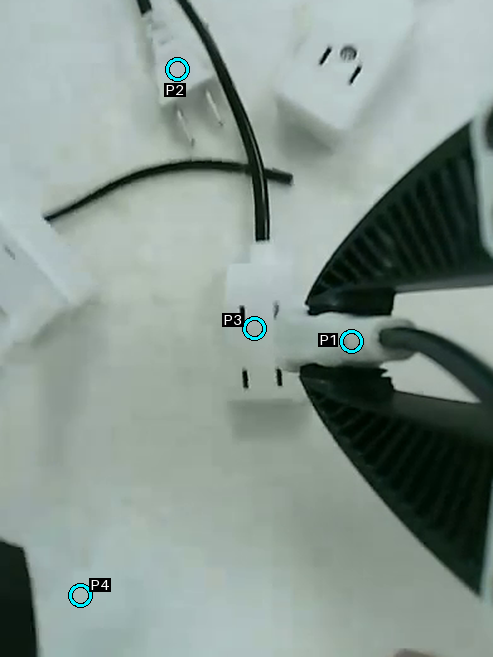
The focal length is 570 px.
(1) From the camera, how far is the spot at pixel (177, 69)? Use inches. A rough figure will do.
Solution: 8 inches or so.
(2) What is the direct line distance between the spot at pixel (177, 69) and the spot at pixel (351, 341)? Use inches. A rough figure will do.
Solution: Close to 6 inches.
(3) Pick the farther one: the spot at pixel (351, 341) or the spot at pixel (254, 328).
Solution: Probably the spot at pixel (254, 328).
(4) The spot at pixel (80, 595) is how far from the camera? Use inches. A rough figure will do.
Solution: Roughly 9 inches.
